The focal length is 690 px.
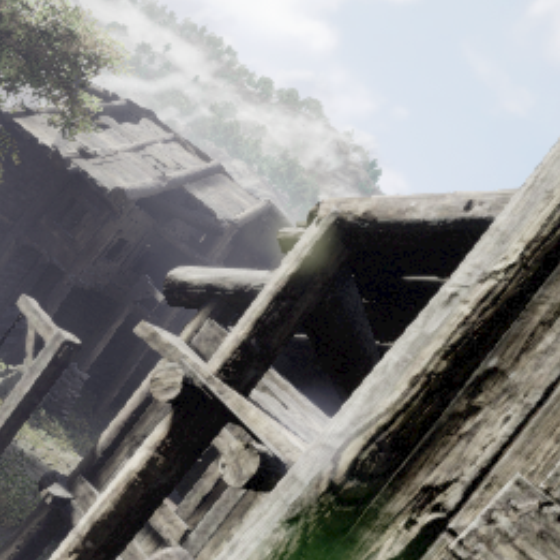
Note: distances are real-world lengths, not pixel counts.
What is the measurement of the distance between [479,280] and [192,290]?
22.8 ft

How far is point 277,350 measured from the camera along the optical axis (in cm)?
539

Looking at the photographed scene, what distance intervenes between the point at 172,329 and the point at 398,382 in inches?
961

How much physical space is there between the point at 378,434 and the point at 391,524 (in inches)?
11.3

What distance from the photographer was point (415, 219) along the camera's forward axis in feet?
16.5

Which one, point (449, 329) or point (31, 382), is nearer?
point (449, 329)

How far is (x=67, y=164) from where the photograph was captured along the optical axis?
21.9 meters

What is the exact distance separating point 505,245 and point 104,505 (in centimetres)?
419

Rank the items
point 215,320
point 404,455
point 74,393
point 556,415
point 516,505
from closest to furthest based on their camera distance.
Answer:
point 516,505 → point 556,415 → point 404,455 → point 215,320 → point 74,393

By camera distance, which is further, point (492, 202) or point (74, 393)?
point (74, 393)

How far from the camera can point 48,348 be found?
9.33 metres

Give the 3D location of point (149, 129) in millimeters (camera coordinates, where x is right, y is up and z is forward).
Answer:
(-4935, 5645, 26827)

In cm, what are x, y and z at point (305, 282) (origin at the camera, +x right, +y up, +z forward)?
(21, -3, 533)

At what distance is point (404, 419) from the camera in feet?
7.24

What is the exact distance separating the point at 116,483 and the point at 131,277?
20846 mm

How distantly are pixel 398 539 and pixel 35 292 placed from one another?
82.7 ft

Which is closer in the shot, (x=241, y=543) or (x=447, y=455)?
(x=447, y=455)

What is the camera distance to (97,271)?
76.9 feet

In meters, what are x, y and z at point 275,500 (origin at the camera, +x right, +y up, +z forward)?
(-0.01, -0.76, 2.31)

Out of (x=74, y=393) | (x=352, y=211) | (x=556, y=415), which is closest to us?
(x=556, y=415)

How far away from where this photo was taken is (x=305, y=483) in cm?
226

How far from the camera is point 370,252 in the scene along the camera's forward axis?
5669mm

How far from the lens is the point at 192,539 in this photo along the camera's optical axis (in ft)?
25.5
